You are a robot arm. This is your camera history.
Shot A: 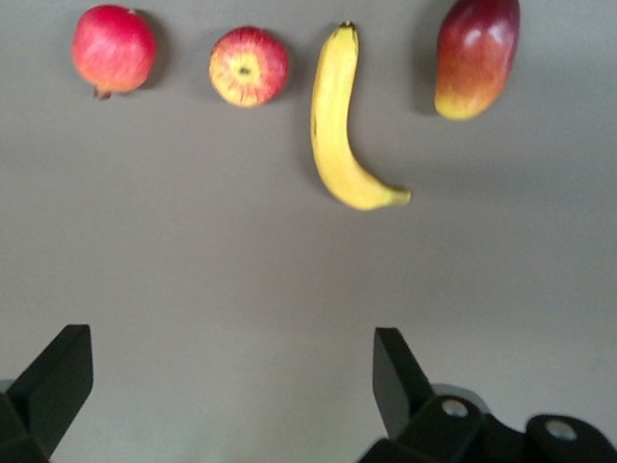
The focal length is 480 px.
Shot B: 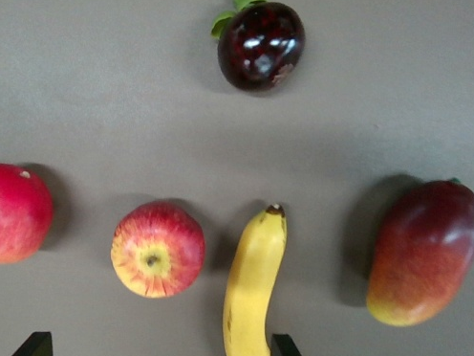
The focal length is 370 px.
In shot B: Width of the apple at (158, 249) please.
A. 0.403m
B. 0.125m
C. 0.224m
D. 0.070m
D. 0.070m
